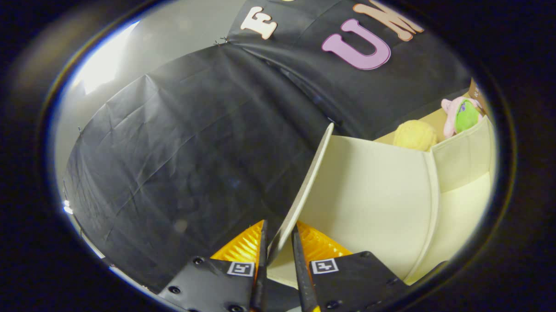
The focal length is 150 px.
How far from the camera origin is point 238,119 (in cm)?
69.4

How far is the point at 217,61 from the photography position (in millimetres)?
728

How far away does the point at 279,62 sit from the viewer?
0.819 m

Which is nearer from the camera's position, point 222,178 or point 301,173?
point 222,178

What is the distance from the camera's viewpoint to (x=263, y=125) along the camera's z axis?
2.389 feet

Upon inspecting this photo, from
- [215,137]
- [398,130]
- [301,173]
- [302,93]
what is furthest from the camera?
[302,93]

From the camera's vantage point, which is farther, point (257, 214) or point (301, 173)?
point (301, 173)

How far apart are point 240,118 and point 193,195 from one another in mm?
453

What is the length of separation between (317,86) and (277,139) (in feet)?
1.537

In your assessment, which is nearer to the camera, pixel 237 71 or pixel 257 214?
pixel 257 214

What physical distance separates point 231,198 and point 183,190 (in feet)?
0.686

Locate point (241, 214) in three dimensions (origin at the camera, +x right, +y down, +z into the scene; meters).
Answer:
(-0.155, 0.280, 0.577)

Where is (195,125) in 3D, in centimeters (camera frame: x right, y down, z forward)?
(-37.8, -16.4, 60.8)

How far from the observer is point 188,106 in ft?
2.018

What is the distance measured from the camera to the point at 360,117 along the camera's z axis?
2.563ft

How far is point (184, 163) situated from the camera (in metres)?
0.548

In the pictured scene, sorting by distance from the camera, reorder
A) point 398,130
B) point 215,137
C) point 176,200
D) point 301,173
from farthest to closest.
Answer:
point 301,173 → point 215,137 → point 176,200 → point 398,130

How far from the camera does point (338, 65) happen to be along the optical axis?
0.634 meters

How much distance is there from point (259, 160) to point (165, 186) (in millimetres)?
443

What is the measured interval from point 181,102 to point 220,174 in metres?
0.473

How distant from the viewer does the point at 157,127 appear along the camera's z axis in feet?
1.756

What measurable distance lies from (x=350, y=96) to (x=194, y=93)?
853 millimetres

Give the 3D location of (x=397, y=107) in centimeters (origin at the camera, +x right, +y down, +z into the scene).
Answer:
(63.9, -31.2, 58.0)
